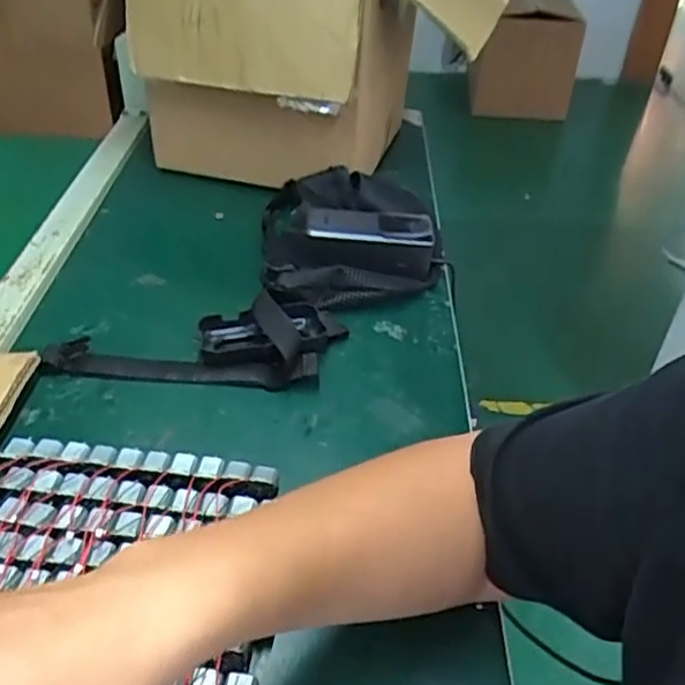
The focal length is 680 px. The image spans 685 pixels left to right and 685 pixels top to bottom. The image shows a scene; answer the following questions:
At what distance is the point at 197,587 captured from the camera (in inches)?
10.43

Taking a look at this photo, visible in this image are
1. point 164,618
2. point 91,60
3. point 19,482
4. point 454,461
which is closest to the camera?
point 164,618

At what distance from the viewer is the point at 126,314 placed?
65.1 centimetres

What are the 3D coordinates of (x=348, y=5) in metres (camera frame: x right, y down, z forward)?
(0.006, -0.311, 0.631)

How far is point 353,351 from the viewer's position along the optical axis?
2.069ft

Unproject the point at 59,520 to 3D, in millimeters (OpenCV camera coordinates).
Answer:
(-185, 117, 448)

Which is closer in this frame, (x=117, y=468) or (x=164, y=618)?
(x=164, y=618)

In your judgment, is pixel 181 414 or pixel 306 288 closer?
pixel 181 414

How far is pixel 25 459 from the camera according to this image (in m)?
0.48

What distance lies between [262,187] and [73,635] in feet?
2.26

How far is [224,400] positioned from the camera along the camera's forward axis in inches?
21.97

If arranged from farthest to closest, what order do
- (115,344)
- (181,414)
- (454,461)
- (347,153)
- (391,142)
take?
(391,142) → (347,153) → (115,344) → (181,414) → (454,461)

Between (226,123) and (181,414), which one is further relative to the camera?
(226,123)

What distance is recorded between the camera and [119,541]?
0.44 m

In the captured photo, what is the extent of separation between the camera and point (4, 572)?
41.6 centimetres

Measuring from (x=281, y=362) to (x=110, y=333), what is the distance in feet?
0.54

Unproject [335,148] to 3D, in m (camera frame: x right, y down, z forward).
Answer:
(-0.009, -0.230, 0.809)

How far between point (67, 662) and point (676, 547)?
0.22 meters

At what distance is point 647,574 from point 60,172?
3.102ft

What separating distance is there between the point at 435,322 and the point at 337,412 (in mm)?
162

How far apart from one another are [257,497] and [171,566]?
20.6cm

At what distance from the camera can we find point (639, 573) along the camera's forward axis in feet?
0.93

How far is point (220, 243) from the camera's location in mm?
753
